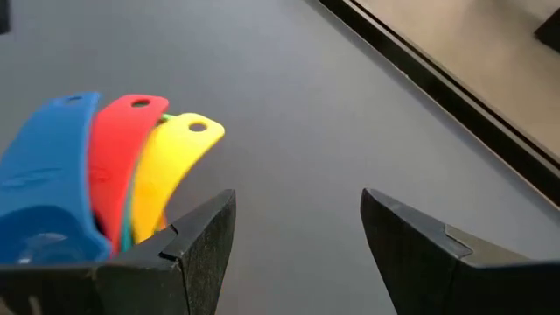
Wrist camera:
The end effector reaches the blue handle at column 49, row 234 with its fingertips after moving 93mm to the left, 6mm down and 9mm back.
